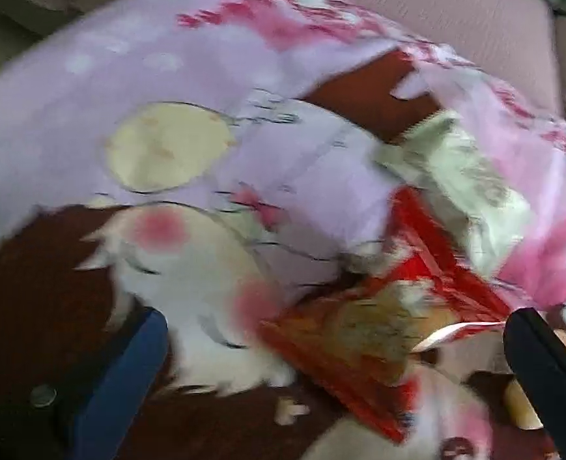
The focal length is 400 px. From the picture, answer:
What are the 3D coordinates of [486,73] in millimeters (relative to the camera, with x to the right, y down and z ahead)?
(180, -139, 304)

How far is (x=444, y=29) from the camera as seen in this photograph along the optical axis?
0.350 metres

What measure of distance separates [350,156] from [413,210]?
2.64 inches

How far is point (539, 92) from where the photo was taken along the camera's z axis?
35.2cm

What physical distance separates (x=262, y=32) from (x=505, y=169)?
19.2 cm

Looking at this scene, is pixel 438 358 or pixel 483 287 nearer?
pixel 483 287

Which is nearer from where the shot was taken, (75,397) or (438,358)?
(75,397)

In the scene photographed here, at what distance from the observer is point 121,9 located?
10.09 inches

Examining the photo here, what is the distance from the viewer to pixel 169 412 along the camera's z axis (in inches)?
5.37

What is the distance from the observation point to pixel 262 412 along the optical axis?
144 mm

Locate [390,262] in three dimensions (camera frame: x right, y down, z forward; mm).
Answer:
(36, 12, 133)

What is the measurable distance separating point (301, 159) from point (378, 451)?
0.459 ft

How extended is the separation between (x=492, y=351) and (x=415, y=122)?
0.143m

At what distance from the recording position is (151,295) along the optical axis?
15.6cm

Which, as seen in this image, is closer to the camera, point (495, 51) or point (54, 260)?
point (54, 260)

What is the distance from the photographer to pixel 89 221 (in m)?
0.164

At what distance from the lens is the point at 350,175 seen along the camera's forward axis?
0.198 meters
